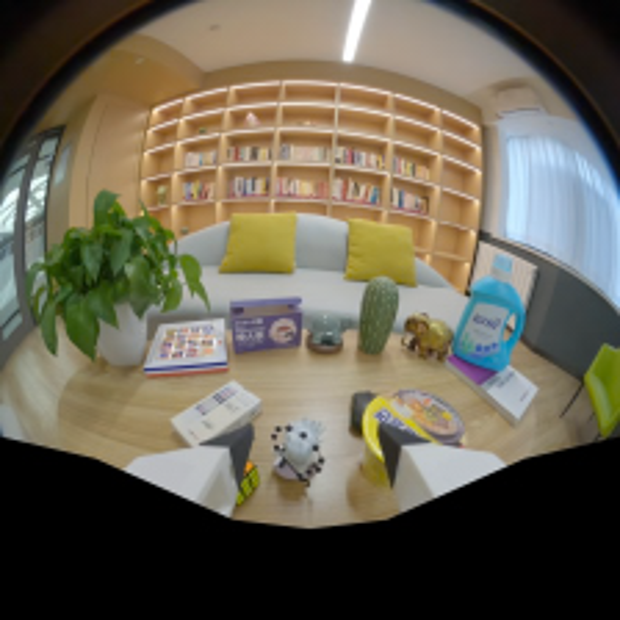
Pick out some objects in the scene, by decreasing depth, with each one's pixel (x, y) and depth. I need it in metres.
- yellow pillow: [375, 250]; 1.249 m
- yellow pillow: [258, 242]; 1.228 m
- glass teapot: [325, 330]; 0.551 m
- golden elephant figurine: [427, 336]; 0.521 m
- purple box: [258, 325]; 0.520 m
- green cactus ornament: [380, 297]; 0.500 m
- book: [184, 347]; 0.487 m
- blue detergent bottle: [477, 339]; 0.469 m
- book: [231, 405]; 0.356 m
- rubik's cube: [250, 480]; 0.235 m
- white spotted figurine: [300, 452]; 0.229 m

